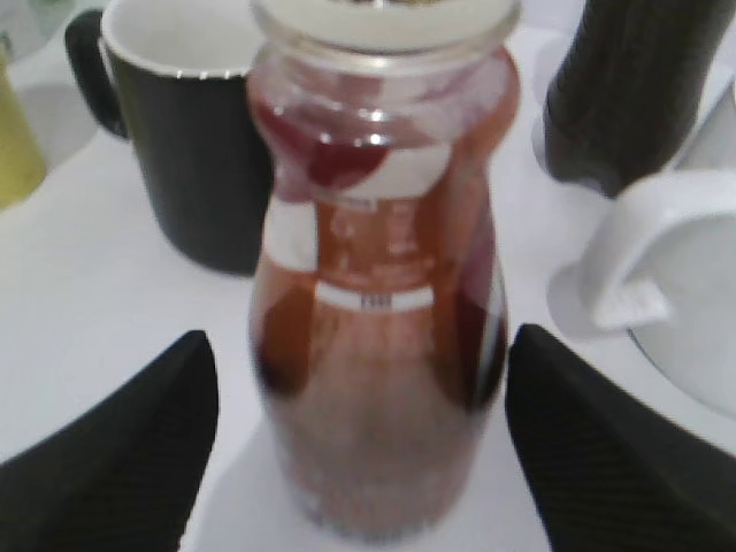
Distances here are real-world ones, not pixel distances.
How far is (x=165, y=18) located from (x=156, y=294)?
84 millimetres

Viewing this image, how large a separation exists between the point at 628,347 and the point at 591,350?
0.034 feet

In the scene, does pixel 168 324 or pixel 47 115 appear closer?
pixel 168 324

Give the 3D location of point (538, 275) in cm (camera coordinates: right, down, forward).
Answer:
(5.5, 0.7, 18.4)

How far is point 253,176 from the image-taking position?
0.152m

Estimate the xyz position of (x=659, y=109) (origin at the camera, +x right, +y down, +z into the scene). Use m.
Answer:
(0.100, -0.050, 0.198)

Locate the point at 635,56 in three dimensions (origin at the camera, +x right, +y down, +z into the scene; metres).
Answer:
(0.089, -0.067, 0.191)

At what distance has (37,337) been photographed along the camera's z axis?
168 mm

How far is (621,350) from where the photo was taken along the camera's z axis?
0.536 ft

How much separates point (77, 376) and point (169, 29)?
104 millimetres

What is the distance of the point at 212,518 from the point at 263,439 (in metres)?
0.021

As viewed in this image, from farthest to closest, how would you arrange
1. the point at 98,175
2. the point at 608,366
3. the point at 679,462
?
the point at 98,175 → the point at 608,366 → the point at 679,462

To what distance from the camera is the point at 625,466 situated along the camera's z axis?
0.073 metres

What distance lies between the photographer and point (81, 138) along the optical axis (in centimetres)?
24.1

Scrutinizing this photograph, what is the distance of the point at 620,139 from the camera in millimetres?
209

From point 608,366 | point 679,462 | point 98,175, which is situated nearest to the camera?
point 679,462

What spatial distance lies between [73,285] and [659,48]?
205 millimetres

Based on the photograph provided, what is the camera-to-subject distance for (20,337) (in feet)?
0.552

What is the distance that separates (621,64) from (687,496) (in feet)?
0.558

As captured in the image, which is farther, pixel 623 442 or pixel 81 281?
pixel 81 281

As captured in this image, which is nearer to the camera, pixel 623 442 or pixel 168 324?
pixel 623 442

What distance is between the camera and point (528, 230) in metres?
0.199

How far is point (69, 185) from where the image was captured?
219 mm
